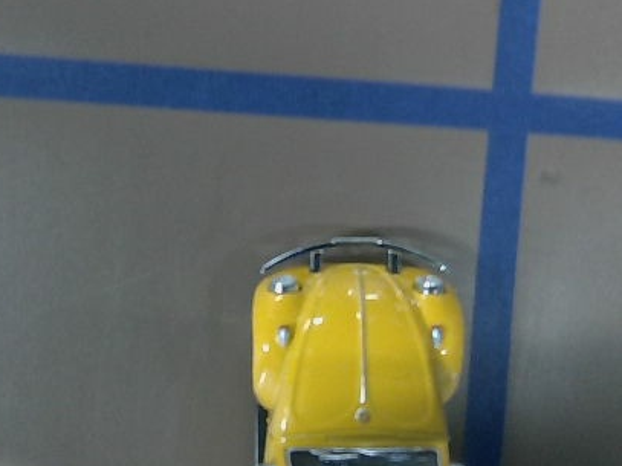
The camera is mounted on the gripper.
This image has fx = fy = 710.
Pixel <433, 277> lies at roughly 15.3 cm from the camera.
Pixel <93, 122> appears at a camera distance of 17.0 cm.
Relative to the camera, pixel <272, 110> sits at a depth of 17.3 cm.
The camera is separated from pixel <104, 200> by 17.0 cm.
